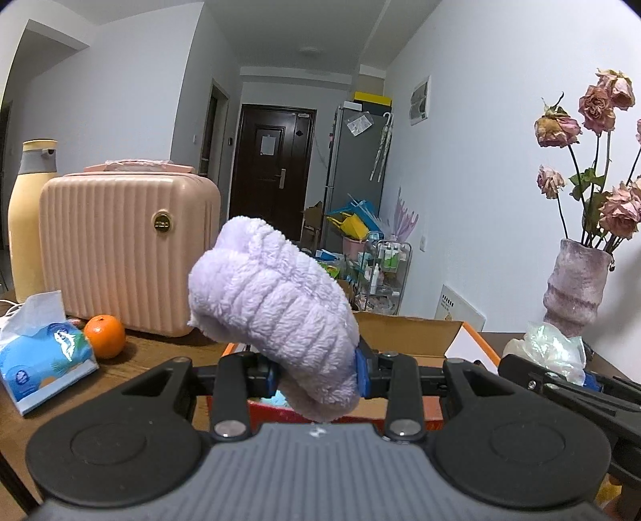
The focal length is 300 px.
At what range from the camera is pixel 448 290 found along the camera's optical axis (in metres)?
1.38

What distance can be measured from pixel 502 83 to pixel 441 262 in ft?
3.22

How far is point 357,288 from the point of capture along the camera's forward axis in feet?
7.48

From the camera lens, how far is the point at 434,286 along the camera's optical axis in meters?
1.59

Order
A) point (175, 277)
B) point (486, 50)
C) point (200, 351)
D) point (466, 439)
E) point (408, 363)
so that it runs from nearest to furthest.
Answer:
point (466, 439)
point (408, 363)
point (175, 277)
point (200, 351)
point (486, 50)

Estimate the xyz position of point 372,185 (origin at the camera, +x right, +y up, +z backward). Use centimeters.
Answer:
(52.9, 81.8, -286.7)

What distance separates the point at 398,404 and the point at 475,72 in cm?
167.4

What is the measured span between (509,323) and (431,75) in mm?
1750

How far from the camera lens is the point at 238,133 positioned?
422.8 centimetres

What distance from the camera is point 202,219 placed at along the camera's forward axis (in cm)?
37.6

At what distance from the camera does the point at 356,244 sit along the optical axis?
2521mm

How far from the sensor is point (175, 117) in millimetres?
2140

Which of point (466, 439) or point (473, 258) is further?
point (473, 258)

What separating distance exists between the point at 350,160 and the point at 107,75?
264.9 centimetres

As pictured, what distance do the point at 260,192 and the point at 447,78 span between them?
351.3 centimetres

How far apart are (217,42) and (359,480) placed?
3.72 m

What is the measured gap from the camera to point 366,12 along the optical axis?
1985 mm

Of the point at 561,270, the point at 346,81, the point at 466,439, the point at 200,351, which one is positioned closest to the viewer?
the point at 466,439

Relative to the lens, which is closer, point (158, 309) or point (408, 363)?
point (408, 363)

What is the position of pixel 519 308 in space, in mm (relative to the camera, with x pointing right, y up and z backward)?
(693, -141, -862)

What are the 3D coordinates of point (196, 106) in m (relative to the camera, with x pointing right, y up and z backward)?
(-1.239, 1.631, -2.523)

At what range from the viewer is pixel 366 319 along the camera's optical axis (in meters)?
0.44

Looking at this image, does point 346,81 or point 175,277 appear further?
point 346,81
